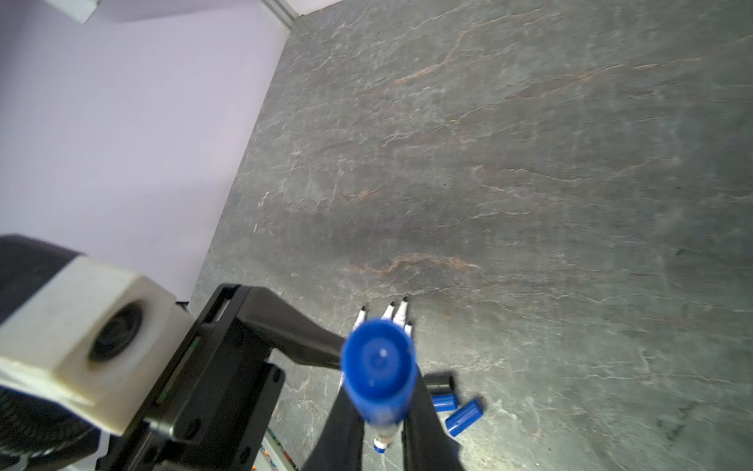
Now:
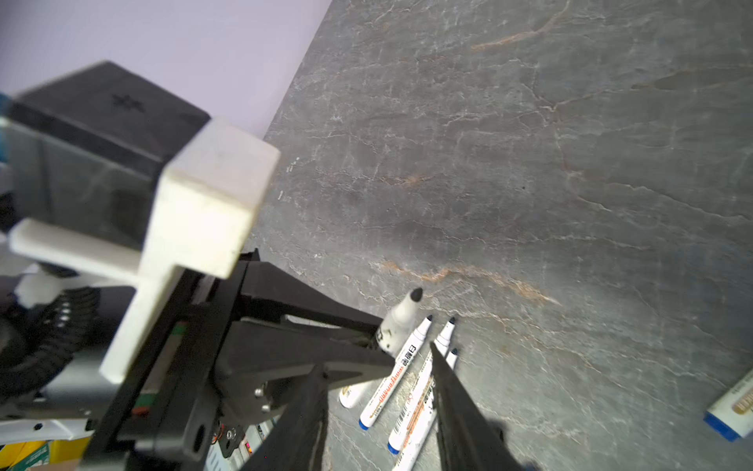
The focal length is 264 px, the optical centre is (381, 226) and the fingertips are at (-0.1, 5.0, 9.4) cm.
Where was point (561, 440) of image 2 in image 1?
[493, 370]
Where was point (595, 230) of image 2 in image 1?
[495, 206]
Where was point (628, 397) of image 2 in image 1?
[531, 324]
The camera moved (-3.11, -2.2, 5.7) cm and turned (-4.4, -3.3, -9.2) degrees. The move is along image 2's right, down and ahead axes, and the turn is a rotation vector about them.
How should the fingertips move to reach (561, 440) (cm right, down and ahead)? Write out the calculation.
Match in image 1: (493, 370)
Lens distortion: small
Without the rotation = (493, 370) rotated by (4.4, 3.3, 9.2) degrees = (484, 364)
Shift in x = 484 - 561 = -77 px
Pixels from centre = 484 - 381 = 103 px
Depth = (focal length · move right - pixels from centre · move ahead) / shift = (264 · (-3.11) - 103 · 5.7) / (-77) = (-821.04 - 587.1) / (-77) = -1408.14 / (-77) = 18.3 cm
Right of the camera ≈ 12.5 cm
Down from the camera ≈ 13.9 cm
From the fingertips = (right, down, depth) - fingertips = (12.5, 13.9, 18.3) - (-0.1, 5.0, 9.4) = (12.6, 8.9, 8.9) cm
Between the fingers? no
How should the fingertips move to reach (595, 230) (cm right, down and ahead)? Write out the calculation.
Match in image 1: (495, 206)
Lens distortion: small
Without the rotation = (495, 206) rotated by (4.4, 3.3, 9.2) degrees = (518, 205)
Shift in x = 518 - 595 = -77 px
Pixels from centre = 518 - 381 = 137 px
Depth = (focal length · move right - pixels from centre · move ahead) / shift = (264 · (-3.11) - 137 · 5.7) / (-77) = (-821.04 - 780.9) / (-77) = -1601.94 / (-77) = 20.8 cm
Right of the camera = (x - centre x) · depth / focal length = (595 - 381) · 20.8 / 264 = 16.9 cm
Down from the camera = (y - centre y) · depth / focal length = (230 - 226) · 20.8 / 264 = 0.3 cm
From the fingertips = (right, down, depth) - fingertips = (16.9, 0.3, 20.8) - (-0.1, 5.0, 9.4) = (17.0, -4.7, 11.4) cm
Between the fingers? no
